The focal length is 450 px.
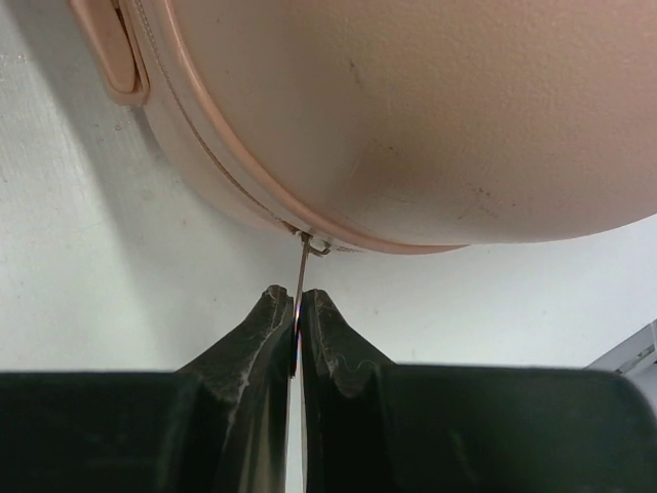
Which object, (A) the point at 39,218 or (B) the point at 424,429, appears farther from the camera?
(A) the point at 39,218

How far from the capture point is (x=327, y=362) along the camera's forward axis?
0.09 metres

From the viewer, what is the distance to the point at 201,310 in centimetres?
24.3

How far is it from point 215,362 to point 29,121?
0.19 meters

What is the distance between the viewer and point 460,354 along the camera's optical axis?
335 millimetres

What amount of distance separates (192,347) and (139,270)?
51 mm

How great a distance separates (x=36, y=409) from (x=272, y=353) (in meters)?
0.06

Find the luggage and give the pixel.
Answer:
(487, 103)

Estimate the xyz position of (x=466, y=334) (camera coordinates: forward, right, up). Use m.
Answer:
(0.338, 0.102, -0.065)

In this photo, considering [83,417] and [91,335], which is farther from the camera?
[91,335]

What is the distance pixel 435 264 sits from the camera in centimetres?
32.4

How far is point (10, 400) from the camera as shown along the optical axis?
31 mm

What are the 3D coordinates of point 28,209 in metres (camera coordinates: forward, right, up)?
(0.203, -0.143, 0.018)

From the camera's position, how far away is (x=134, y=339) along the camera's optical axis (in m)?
0.23

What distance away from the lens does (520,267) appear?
14.45 inches

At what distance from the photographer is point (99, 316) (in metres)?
0.22

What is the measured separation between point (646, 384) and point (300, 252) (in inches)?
16.74

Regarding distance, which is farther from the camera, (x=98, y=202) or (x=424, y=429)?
(x=98, y=202)
